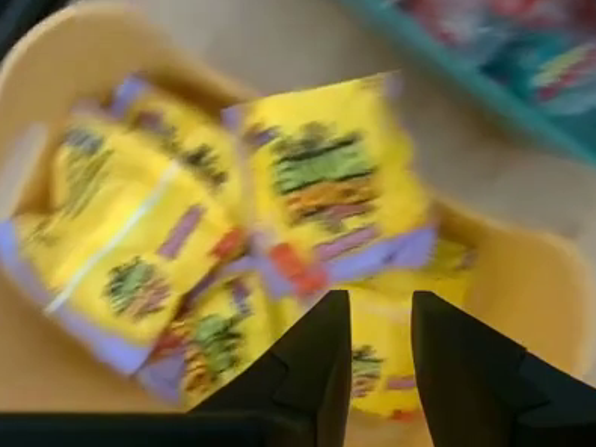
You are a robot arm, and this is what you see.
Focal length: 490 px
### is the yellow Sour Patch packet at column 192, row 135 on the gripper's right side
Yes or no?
no

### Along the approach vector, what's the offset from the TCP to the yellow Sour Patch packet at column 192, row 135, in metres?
0.097 metres

